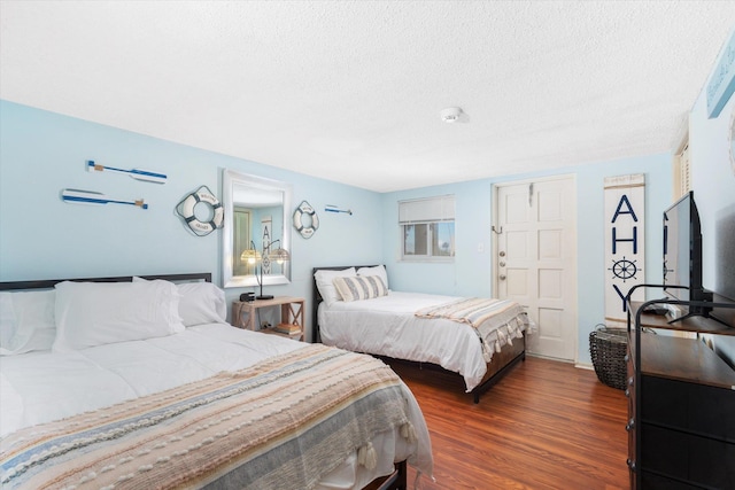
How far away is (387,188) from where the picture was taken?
5.30 metres

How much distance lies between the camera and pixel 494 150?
335 cm

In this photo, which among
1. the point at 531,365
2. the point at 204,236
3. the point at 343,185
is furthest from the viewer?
the point at 343,185

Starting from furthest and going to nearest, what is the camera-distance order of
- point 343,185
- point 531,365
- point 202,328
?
point 343,185 → point 531,365 → point 202,328

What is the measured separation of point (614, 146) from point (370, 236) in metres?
3.24

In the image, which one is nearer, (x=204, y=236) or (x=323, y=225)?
(x=204, y=236)

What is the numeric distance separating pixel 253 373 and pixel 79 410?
2.13 ft

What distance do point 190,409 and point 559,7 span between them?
84.4 inches

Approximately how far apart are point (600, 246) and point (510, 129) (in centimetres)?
195

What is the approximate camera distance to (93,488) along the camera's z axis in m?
0.88

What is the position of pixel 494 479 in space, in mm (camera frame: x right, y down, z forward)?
(727, 1343, 1983)

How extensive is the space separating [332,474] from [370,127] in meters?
2.31

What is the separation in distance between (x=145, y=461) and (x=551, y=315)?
14.0ft

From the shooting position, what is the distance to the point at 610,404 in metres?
2.93

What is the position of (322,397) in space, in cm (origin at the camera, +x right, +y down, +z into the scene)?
(-19, 64, 144)

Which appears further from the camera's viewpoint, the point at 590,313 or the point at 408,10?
the point at 590,313

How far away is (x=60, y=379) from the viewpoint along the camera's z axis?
5.35 feet

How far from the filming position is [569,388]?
3.27m

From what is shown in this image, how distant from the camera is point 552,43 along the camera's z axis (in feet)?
5.40

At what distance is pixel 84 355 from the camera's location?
2.01 m

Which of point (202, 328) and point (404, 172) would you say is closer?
point (202, 328)

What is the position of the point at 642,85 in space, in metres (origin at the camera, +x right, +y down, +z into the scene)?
(1.63, -0.94, 2.05)

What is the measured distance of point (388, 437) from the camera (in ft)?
5.34
